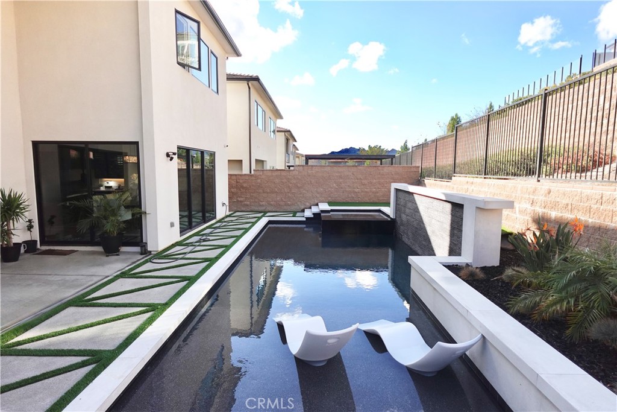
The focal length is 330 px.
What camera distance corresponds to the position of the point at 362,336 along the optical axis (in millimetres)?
3887

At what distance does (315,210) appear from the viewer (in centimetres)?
1343

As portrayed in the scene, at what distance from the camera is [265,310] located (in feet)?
15.3

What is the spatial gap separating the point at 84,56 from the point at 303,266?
6.10 metres

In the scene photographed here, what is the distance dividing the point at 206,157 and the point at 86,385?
8.34m

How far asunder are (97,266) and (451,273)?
5838 mm

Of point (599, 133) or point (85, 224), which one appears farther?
point (85, 224)

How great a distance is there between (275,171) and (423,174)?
637 centimetres

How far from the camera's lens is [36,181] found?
6.96 metres

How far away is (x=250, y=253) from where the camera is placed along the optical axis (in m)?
7.97

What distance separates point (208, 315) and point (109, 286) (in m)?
1.71

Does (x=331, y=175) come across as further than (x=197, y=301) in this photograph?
Yes

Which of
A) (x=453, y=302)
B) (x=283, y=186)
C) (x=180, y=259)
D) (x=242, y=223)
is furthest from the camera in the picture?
(x=283, y=186)

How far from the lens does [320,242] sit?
944 centimetres

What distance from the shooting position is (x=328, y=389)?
2881 millimetres

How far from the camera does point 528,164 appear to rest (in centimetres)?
623

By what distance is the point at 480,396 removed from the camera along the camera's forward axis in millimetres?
2807

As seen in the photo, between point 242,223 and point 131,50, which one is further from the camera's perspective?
point 242,223

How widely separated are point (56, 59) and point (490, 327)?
28.2ft

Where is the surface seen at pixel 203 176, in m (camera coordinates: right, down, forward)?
(-3.13, -0.88, 9.93)

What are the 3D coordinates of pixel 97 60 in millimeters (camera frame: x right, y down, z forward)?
(-4225, -2917, 6680)

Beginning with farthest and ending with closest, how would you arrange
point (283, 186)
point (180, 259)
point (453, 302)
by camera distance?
1. point (283, 186)
2. point (180, 259)
3. point (453, 302)

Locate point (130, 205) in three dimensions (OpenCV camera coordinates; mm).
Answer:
(-3789, -13, 7105)
